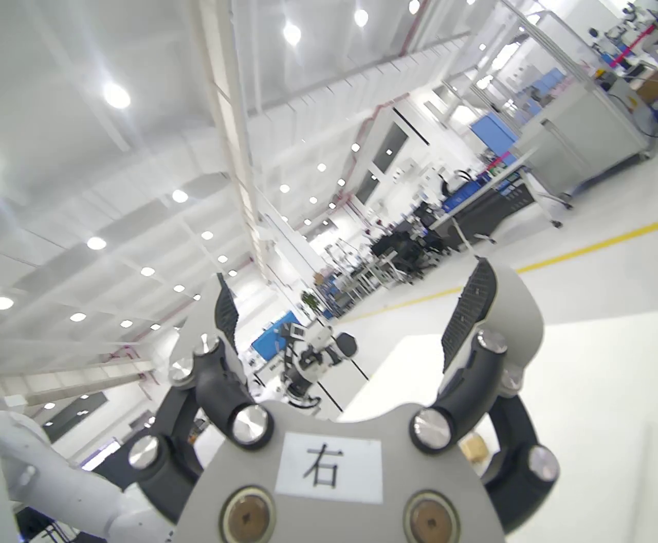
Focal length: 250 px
(1) What's the distance to point <381, 70> from the camera position? Answer in a sentence.
Solution: That's 3.91 m.
(2) What's the straight distance from point <517, 89> over to point <517, 204>? Answer in a sentence.
Solution: They're about 1.37 m apart.
(3) is point <543, 229> closer than 3.7 m to the camera
Solution: Yes.
(4) How far into the scene is point <517, 204>, counting from the camera? Tell me briefly.
Solution: About 2.59 m from the camera.
